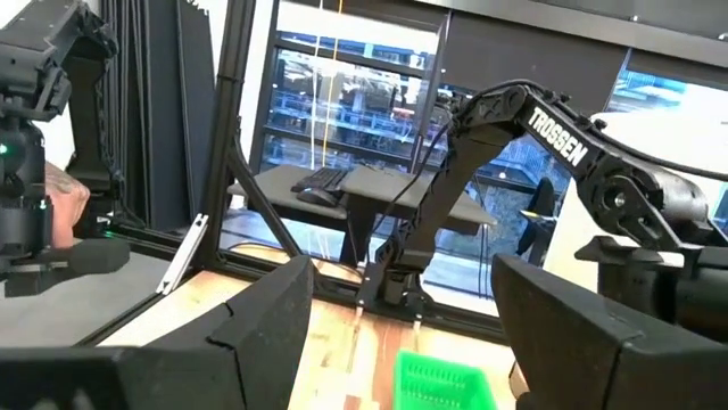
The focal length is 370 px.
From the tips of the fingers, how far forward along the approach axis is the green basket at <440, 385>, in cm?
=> 25.3
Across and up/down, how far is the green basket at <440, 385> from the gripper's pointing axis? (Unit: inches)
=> 2.9 right, 12.4 down
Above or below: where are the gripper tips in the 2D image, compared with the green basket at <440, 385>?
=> above
